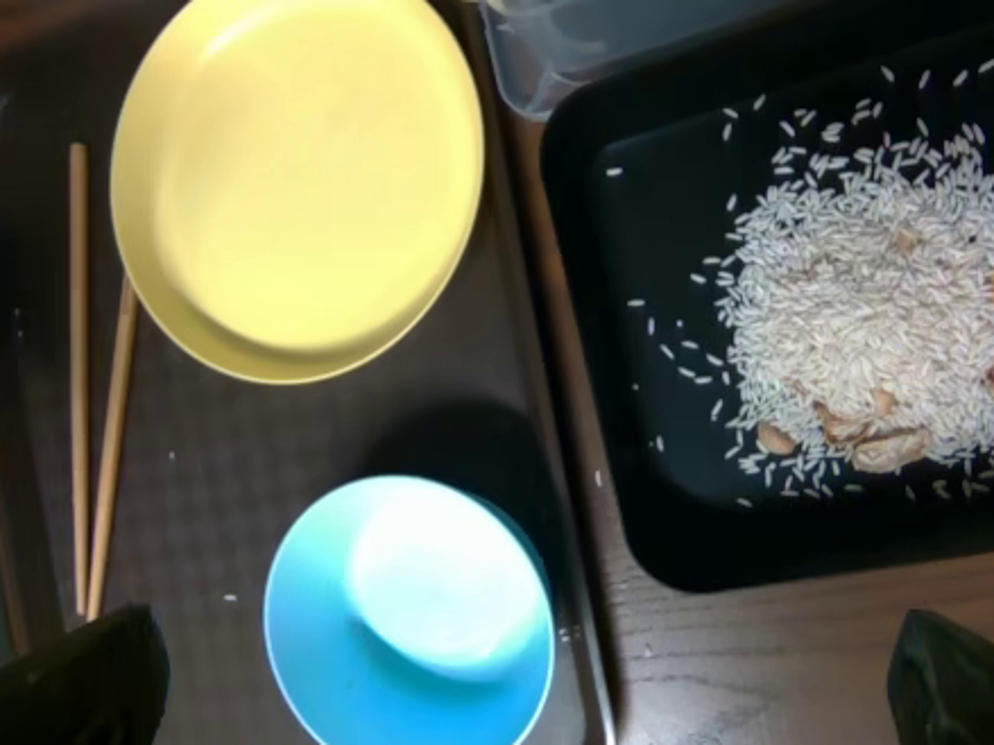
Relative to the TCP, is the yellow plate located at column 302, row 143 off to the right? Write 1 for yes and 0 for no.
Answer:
0
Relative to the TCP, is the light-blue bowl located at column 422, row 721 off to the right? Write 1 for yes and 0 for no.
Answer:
0
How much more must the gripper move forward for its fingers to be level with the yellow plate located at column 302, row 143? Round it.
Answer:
28 centimeters
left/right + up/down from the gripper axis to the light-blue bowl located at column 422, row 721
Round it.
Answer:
left: 4 centimeters; down: 18 centimeters
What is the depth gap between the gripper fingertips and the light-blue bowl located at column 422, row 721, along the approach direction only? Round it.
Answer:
15 centimeters
